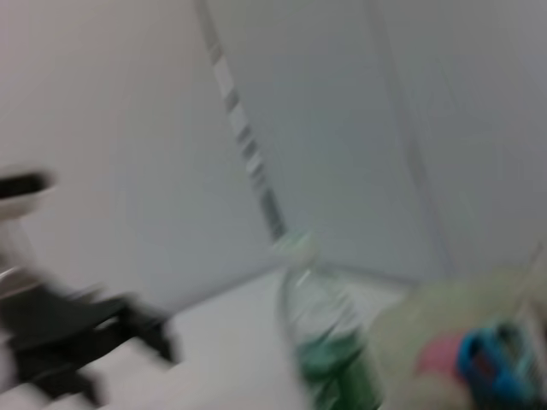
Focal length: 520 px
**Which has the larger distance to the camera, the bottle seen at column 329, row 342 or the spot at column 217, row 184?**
the spot at column 217, row 184

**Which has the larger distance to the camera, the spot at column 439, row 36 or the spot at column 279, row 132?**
the spot at column 279, row 132

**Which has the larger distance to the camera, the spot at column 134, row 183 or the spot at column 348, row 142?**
the spot at column 134, row 183

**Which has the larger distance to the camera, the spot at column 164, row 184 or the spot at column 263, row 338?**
the spot at column 164, row 184

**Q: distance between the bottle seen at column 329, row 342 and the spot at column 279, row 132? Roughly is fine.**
21 inches

